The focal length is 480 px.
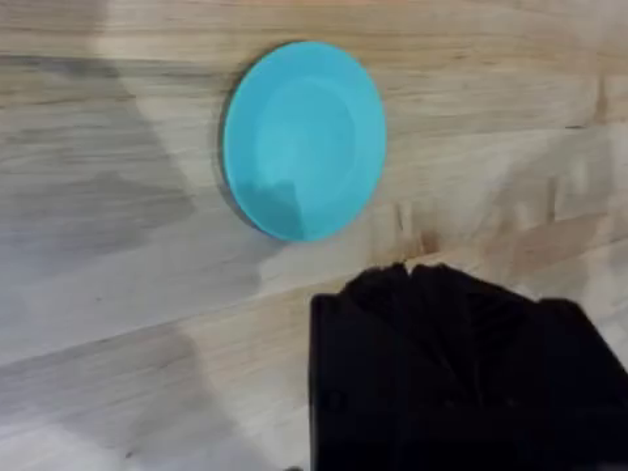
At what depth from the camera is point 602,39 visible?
44.9 centimetres

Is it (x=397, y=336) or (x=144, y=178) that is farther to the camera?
(x=144, y=178)

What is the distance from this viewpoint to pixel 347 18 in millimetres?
285

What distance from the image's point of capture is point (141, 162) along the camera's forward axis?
0.236 metres

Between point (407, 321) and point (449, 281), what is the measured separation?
0.097 ft

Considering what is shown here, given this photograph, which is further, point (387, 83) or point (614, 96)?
point (614, 96)

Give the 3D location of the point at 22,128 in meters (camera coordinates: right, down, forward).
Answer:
(-0.126, -0.046, 0.203)

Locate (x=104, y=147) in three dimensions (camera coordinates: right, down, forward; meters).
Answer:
(-0.100, -0.042, 0.224)

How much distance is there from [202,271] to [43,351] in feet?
0.286

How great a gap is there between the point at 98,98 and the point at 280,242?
0.423ft

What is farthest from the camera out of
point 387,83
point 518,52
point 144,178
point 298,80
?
point 518,52

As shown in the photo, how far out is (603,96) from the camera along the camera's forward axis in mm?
472

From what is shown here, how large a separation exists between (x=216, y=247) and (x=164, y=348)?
0.064m

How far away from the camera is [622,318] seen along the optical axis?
0.632m

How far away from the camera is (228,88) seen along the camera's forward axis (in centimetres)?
25.3

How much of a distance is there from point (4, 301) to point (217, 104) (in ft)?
0.460

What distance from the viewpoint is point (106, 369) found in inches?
9.79

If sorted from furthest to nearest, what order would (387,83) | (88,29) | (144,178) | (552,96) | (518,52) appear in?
(552,96)
(518,52)
(387,83)
(144,178)
(88,29)

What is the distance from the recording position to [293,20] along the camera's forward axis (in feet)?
0.873

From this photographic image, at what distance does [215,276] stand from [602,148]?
0.429 meters

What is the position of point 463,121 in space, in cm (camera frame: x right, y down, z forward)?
(11.3, -8.6, 36.5)

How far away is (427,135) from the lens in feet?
1.136

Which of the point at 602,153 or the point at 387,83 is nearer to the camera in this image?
the point at 387,83
